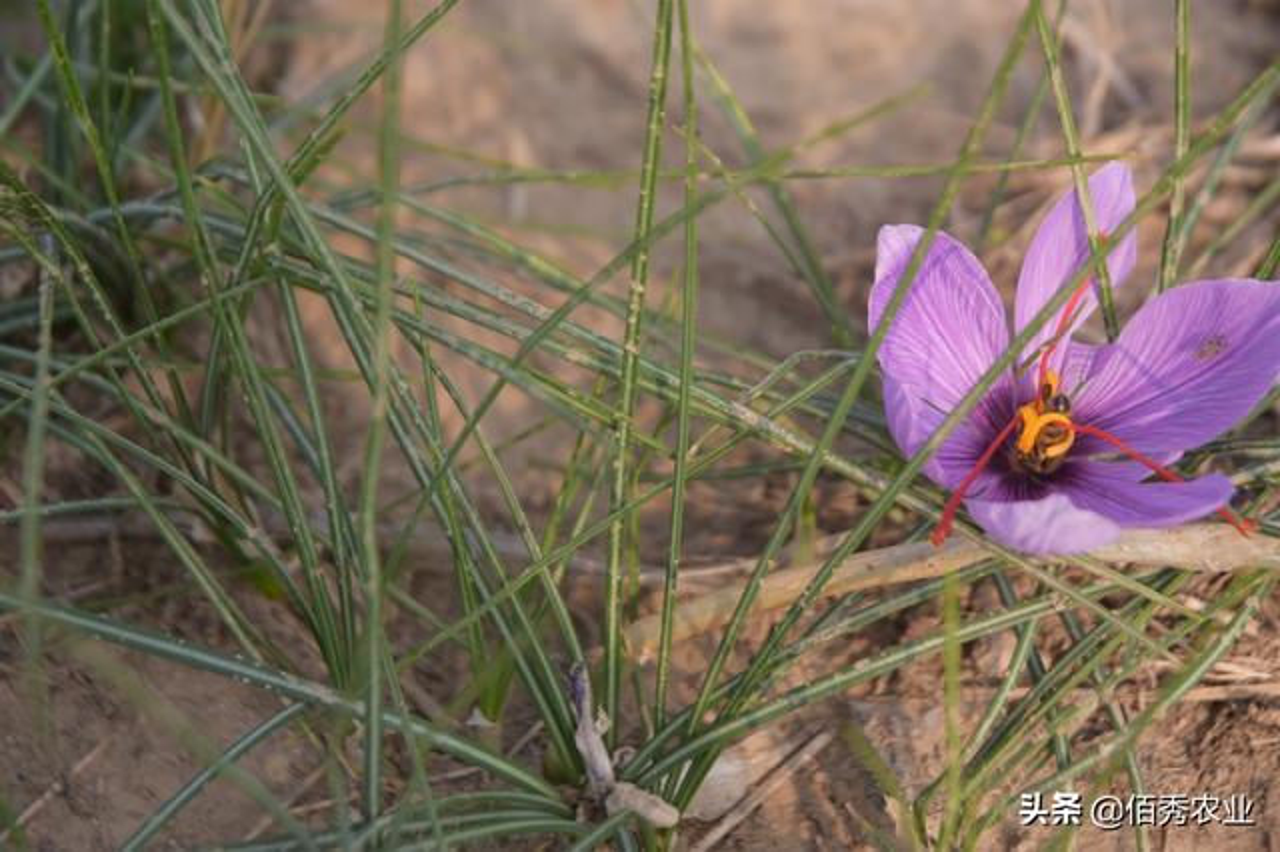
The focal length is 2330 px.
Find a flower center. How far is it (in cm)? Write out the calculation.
Pixel: (1045, 429)
Opposite edges: (1035, 473), (1055, 373)
Apparent size = √((1055 − 1035)² + (473 − 373)²) = 102 px
True size ≈ 1.2 cm
Depth = focal length × true size / apparent size = 2330 × 1.2 / 102 = 27.4 cm
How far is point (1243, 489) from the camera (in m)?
0.279
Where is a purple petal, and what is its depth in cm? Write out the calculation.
Pixel: (939, 347)
Opposite edges: (921, 229), (957, 481)
Apparent size = √((957 − 921)² + (481 − 229)²) = 255 px
True size ≈ 3.0 cm
Depth = focal length × true size / apparent size = 2330 × 3.0 / 255 = 27.4 cm
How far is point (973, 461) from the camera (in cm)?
27.0
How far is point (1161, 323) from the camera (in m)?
0.272
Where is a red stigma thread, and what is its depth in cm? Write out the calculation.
Pixel: (1165, 475)
Opposite edges: (1073, 425), (1255, 531)
Apparent size = √((1255 − 1073)² + (531 − 425)²) = 211 px
True size ≈ 2.3 cm
Depth = focal length × true size / apparent size = 2330 × 2.3 / 211 = 25.4 cm
